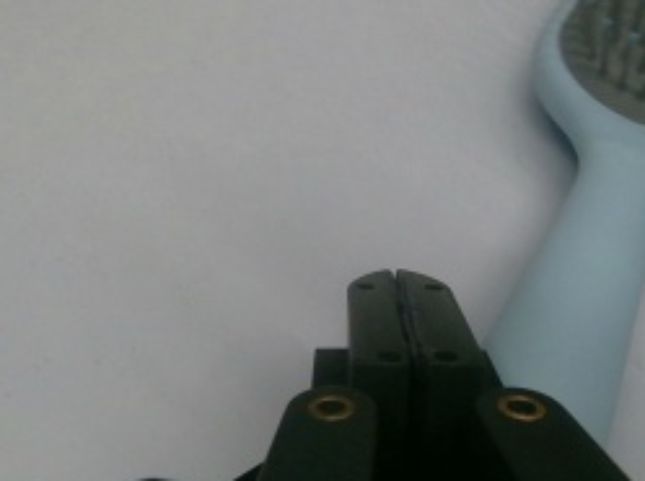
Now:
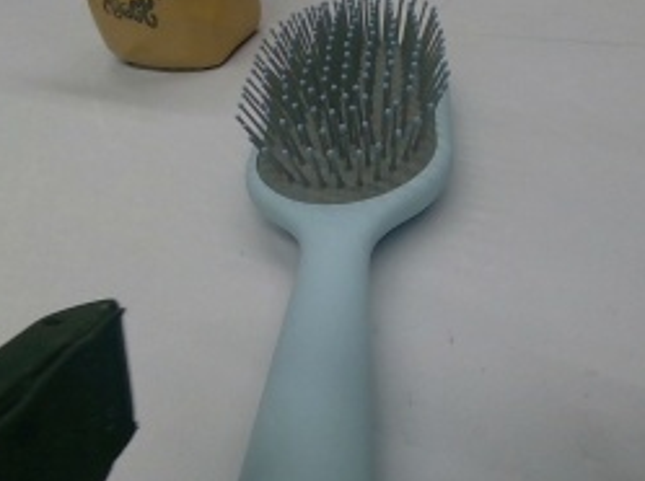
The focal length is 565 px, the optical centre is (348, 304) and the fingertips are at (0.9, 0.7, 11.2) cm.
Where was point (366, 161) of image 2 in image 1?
out of view
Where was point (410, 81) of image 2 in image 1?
out of view
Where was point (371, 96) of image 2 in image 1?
out of view
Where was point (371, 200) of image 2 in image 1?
out of view
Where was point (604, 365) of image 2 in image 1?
out of view
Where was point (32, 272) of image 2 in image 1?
[250, 108]
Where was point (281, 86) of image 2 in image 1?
out of view
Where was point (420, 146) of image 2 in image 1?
out of view
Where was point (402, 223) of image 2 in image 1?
out of view
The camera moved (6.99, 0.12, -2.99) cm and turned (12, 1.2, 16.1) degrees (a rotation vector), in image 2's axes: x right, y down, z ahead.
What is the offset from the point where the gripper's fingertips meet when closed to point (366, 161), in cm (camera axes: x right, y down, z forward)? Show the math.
In image 1: out of view, so can't triangulate
Estimated depth ~ 17.2 cm
Right of the camera = (x - centre x) * depth / focal length = (366 - 348) * 17.2 / 565 = 0.5 cm
Down from the camera = (y - centre y) * depth / focal length = (161 - 304) * 17.2 / 565 = -4.4 cm
Offset = (right, down, depth) - fingertips = (0.5, -4.4, 17.2) - (0.9, 0.7, 11.2) = (-0.4, -5.1, 6.0) cm
Between the fingers? no
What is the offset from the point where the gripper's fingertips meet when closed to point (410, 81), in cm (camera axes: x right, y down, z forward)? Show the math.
In image 1: out of view, so can't triangulate
Estimated depth ~ 18.1 cm
Right of the camera = (x - centre x) * depth / focal length = (410 - 348) * 18.1 / 565 = 2.0 cm
Down from the camera = (y - centre y) * depth / focal length = (81 - 304) * 18.1 / 565 = -7.1 cm
Offset = (right, down, depth) - fingertips = (2.0, -7.1, 18.1) - (0.9, 0.7, 11.2) = (1.1, -7.8, 6.9) cm
Between the fingers? no
